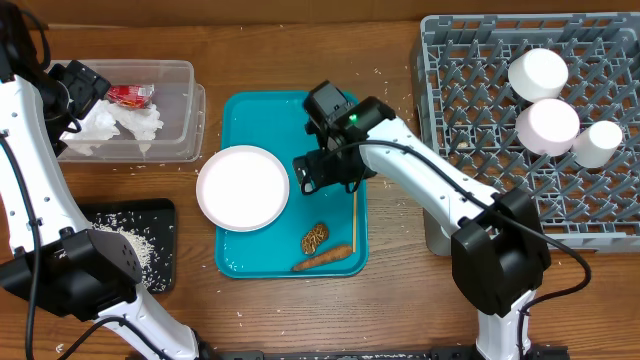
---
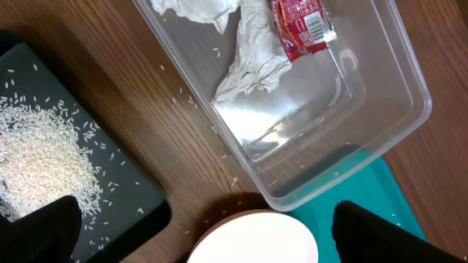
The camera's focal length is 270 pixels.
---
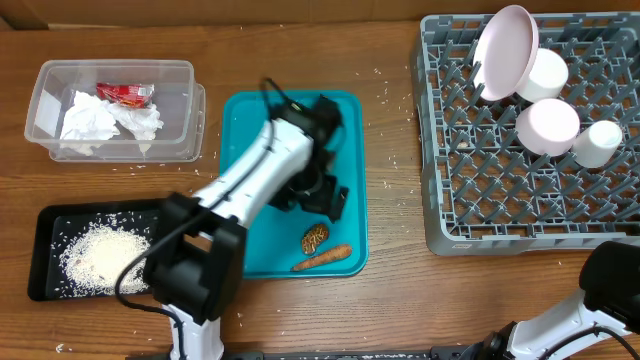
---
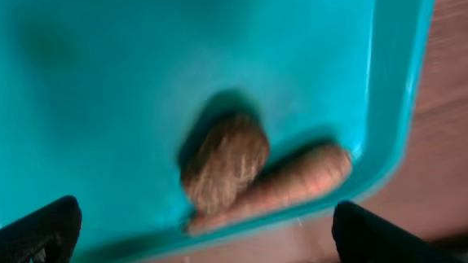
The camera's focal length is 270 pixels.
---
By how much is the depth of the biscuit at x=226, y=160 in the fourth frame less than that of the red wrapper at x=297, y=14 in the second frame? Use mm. 145 mm
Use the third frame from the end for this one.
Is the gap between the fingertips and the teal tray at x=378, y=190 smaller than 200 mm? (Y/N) N
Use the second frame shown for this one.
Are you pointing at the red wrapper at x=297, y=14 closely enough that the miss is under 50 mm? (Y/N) N
